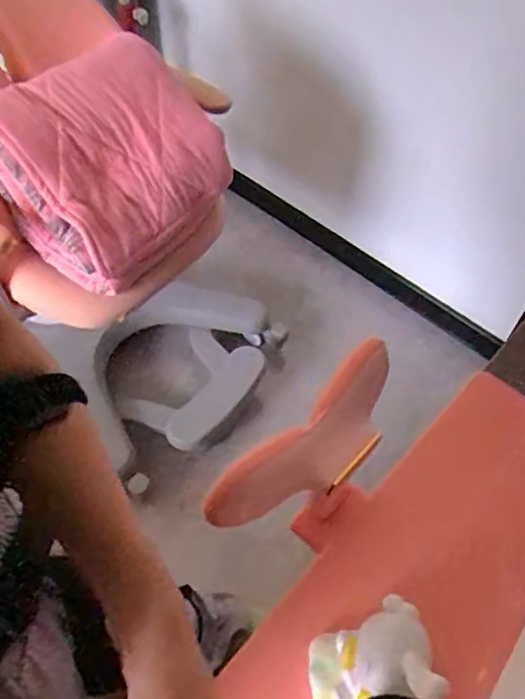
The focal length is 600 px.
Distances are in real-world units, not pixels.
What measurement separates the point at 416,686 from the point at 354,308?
1442 millimetres

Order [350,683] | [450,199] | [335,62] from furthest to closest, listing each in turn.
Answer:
1. [450,199]
2. [335,62]
3. [350,683]

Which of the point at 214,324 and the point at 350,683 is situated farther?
the point at 214,324

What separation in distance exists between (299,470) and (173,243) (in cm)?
63.3

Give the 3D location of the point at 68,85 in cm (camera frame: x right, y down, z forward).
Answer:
(-29.7, -40.6, 92.9)

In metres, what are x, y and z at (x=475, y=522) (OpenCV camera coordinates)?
(0.213, 0.173, 0.587)

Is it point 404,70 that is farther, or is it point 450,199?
point 450,199

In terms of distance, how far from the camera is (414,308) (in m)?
1.642

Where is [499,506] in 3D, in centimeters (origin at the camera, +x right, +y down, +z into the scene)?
(23.7, 15.7, 58.9)

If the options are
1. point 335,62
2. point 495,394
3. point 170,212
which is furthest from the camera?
point 335,62

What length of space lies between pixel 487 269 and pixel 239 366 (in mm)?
645

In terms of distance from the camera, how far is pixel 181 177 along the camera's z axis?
38.64 inches

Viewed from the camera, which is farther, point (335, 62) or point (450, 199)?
point (450, 199)

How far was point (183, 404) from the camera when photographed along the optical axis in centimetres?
152.6

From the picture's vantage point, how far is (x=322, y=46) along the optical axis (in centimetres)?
119.6

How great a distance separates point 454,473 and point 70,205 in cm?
63.3

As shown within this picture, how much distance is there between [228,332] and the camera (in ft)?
5.028

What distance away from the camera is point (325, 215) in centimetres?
173.4

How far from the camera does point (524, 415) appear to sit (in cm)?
61.4

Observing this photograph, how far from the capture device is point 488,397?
63.5cm

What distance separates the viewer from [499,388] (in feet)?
2.078

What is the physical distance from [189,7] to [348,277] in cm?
84.2

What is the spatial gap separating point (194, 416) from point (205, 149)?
2.390 ft
